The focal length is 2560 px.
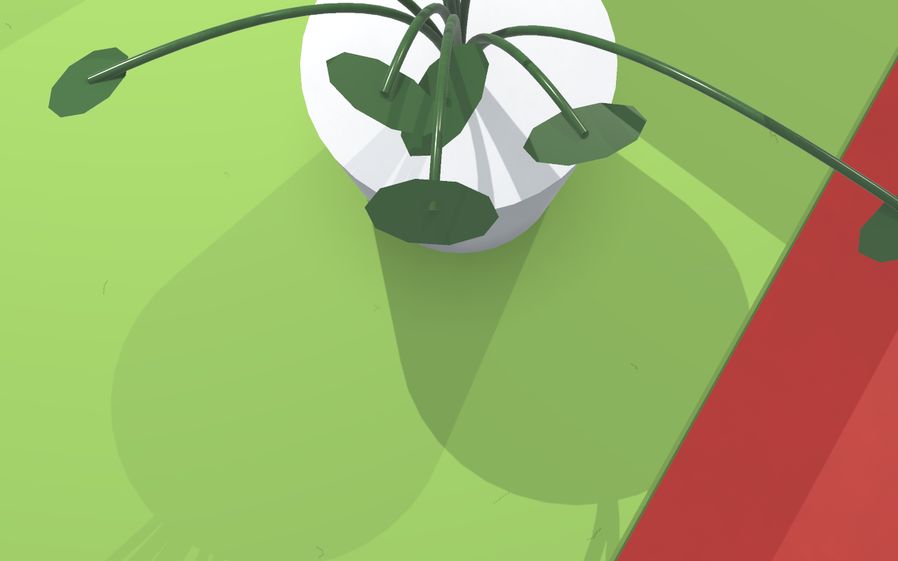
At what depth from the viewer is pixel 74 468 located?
1.187 m

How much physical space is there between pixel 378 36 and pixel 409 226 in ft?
0.749

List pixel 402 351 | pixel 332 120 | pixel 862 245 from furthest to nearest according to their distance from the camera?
pixel 402 351
pixel 332 120
pixel 862 245

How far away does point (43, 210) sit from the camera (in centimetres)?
122.4

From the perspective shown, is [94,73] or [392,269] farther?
[392,269]

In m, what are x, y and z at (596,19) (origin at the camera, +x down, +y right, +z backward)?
(-0.114, 0.064, -1.115)

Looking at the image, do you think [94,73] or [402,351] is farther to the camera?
[402,351]

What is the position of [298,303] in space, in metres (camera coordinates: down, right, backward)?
(0.011, -0.071, -1.209)

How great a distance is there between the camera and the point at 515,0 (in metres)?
1.118

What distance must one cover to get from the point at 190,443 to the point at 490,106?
22.1 cm

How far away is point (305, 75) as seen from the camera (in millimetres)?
1109

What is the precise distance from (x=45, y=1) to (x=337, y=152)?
0.231 metres

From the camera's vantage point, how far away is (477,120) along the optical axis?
1.102 meters

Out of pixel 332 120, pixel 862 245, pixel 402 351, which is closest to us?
pixel 862 245

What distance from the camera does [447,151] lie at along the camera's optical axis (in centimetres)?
109.8

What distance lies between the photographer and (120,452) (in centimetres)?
118.9

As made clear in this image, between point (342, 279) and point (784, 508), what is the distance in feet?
3.231

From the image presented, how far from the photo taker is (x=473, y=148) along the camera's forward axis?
1.099 metres

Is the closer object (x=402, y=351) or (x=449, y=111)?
(x=449, y=111)

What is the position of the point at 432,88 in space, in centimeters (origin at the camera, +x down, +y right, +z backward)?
(-7.2, -0.6, -95.6)

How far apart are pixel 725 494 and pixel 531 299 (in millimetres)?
952

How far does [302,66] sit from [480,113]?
0.081 metres

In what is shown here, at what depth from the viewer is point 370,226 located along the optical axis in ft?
4.000
